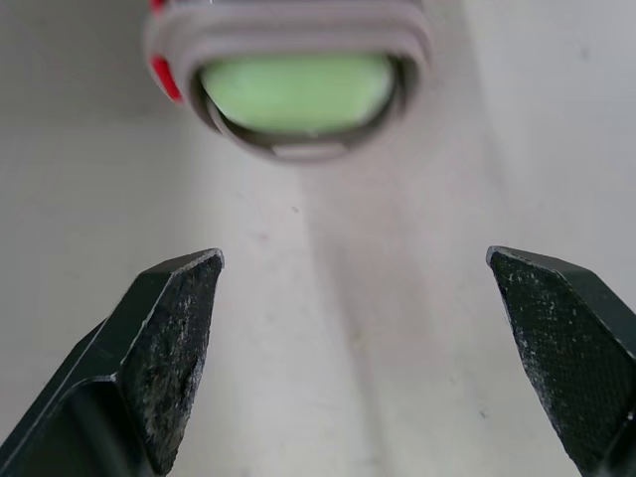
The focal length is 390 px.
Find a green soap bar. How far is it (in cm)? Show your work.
Position in the image: (310, 93)
Edge pixels: (208, 93), (390, 93)
Span in pixels = 390 - 208 = 182 px
Physical span ~ 4.7 cm
Distance from the camera = focal length * physical span / span in pixels = 390 * 4.7 / 182 = 10.1 cm
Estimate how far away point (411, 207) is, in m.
0.151
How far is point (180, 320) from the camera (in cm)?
7.4
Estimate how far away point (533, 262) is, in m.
0.082
